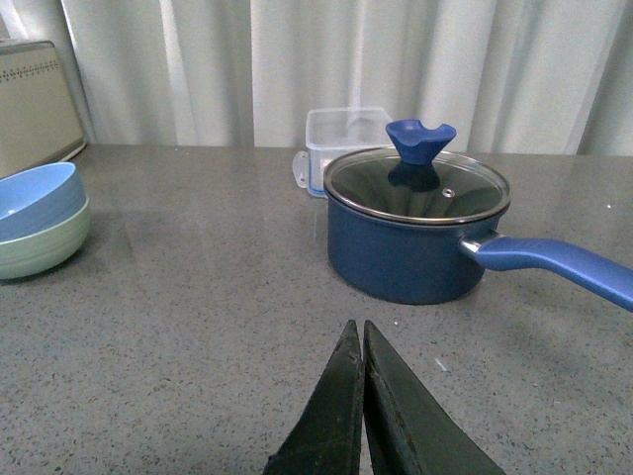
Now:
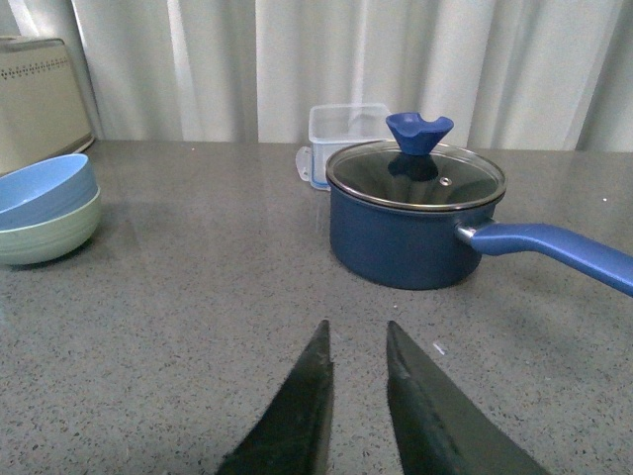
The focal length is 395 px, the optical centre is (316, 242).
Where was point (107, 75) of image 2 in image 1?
[99, 79]
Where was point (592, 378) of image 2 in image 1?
[604, 402]
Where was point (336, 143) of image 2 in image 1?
[334, 150]
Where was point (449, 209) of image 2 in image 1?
[452, 222]
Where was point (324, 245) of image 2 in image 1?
[322, 257]
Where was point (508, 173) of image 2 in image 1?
[511, 179]
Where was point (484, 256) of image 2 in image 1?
[487, 270]
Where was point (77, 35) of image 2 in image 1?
[68, 37]
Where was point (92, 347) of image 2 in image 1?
[77, 370]
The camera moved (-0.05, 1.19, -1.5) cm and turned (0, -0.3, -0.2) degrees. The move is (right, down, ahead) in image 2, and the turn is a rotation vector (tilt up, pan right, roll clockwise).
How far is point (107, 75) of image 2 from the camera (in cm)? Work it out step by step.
Same point in image 1: (99, 79)
Lens distortion: small
Corrected for the turn = (99, 79) rotated by (0, 0.3, 0.2) degrees = (102, 79)
Parallax in x = 102 - 107 = -5 px, too small to triangulate
Depth by eye ≈ 69.8 cm
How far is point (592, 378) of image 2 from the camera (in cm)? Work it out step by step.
Same point in image 1: (604, 402)
Lens distortion: small
Corrected for the turn = (604, 402) rotated by (0, 0.3, 0.2) degrees = (607, 404)
Parallax in y = 404 - 378 = 26 px
Pixels from centre = 404 - 242 = 162 px
Depth = (focal length · move down - pixels from centre · move ahead) / parallax = (395 · 1.19 - 162 · (-1.5)) / 26 = (470.05 - (-243)) / 26 = 713.05 / 26 = 27.4 cm
